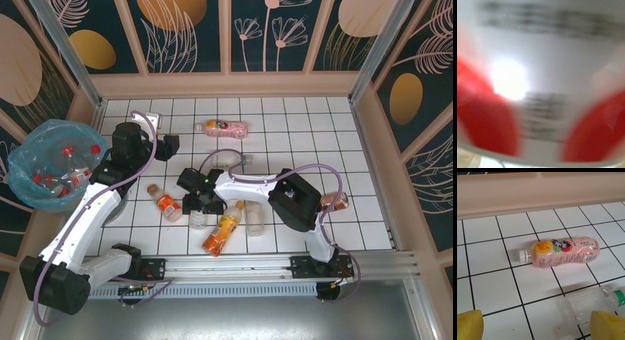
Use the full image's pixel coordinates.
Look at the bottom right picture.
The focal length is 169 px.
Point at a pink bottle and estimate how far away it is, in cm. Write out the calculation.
Position in the image: (564, 252)
Endpoints: (518, 257), (599, 247)
Span in the image = √((599 - 518)² + (257 - 247)²) = 82 px
Actual span ≈ 20.6 cm
Depth = focal length · actual span / span in the image = 169 · 20.6 / 82 = 42.5 cm
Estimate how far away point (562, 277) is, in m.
0.422
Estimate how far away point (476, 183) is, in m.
0.468
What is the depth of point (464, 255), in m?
0.424
